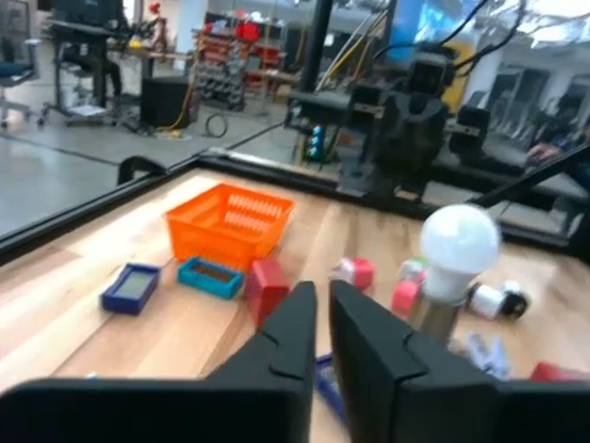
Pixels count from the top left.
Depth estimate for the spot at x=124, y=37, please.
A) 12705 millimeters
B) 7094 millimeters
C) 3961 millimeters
C)
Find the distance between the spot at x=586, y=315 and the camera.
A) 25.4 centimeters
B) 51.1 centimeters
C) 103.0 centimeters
B)
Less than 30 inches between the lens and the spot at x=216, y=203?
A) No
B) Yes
B)
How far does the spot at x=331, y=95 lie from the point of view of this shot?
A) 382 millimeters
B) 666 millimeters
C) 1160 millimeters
C)
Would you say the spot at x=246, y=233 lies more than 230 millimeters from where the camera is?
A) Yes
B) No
A)
